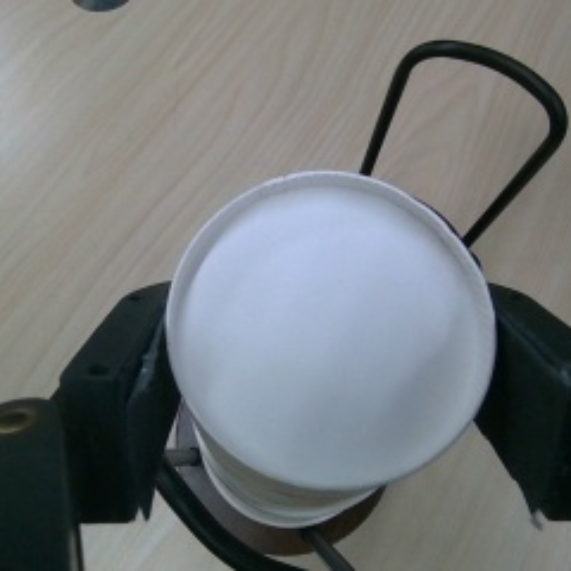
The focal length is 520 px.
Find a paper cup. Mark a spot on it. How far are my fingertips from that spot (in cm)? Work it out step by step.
Where the fingertips would meet: at (315, 320), depth ≈ 11.4 cm
Paper cup: at (331, 315), depth ≈ 8.0 cm
Forward = object depth - fingertip depth = 8.0 - 11.4 = -3.4 cm
Right of the fingertips ≈ 0.0 cm
Down from the fingertips ≈ -0.3 cm
Straight-line distance = √(forward² + right² + down²) = √((-3.4)² + 0.0² + (-0.3)²) = 3.4 cm
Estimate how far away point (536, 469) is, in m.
0.075
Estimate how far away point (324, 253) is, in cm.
8.3
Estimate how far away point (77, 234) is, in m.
0.302
